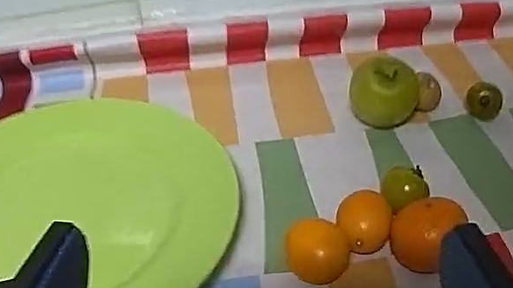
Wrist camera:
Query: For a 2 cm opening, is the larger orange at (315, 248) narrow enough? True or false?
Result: False.
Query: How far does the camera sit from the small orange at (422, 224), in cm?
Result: I'd say 25.6 cm.
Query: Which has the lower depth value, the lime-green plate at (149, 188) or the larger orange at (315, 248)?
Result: The larger orange, by the look of it.
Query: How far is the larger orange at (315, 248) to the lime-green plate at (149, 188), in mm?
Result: Roughly 116 mm in a straight line.
